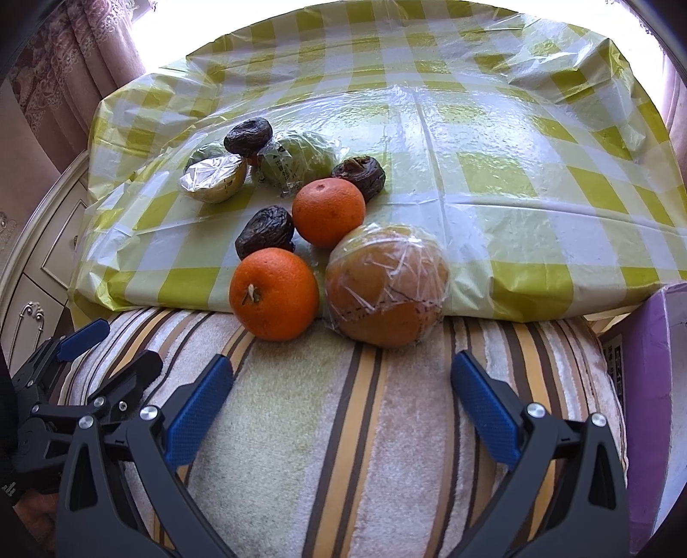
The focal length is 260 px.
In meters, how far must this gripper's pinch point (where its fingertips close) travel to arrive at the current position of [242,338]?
0.055

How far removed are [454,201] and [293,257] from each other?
11.0 cm

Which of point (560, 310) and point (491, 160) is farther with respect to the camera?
point (491, 160)

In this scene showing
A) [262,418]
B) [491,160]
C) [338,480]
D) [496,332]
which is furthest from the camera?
[491,160]

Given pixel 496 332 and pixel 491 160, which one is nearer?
pixel 496 332

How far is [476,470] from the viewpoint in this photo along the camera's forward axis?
0.070 metres

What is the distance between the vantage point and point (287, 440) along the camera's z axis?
90 mm

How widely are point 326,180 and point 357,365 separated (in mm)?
97

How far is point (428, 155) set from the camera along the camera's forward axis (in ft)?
0.609

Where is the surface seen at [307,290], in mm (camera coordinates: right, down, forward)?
(-16, 3, 117)

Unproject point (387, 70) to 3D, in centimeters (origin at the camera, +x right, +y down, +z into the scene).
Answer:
(7.7, -36.6, 34.2)

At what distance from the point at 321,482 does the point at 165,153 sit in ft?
1.622

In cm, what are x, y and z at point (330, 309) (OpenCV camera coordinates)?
(-0.6, 1.2, 12.1)

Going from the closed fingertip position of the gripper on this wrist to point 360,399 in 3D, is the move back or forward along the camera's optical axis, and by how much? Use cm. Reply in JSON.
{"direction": "back", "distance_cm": 2.8}

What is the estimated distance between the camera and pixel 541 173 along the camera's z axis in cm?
15.7

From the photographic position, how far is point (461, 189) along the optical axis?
161 mm

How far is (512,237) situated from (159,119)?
58.7 cm

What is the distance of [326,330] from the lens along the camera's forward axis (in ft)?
0.414

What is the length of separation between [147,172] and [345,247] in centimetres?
39.7

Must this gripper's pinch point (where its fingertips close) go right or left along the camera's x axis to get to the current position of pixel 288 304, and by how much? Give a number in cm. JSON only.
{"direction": "left", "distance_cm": 2.4}

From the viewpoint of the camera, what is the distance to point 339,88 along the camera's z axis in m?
0.315

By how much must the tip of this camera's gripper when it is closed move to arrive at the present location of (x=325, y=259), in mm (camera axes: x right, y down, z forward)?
(-11, -50, 22)

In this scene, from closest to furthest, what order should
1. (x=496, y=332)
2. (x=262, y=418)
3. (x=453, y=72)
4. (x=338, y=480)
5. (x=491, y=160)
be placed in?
1. (x=338, y=480)
2. (x=262, y=418)
3. (x=496, y=332)
4. (x=491, y=160)
5. (x=453, y=72)

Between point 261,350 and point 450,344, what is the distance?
9.2cm

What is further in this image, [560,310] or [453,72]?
[453,72]

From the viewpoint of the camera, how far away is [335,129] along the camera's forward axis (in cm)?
23.6

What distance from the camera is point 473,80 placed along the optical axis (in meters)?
0.282
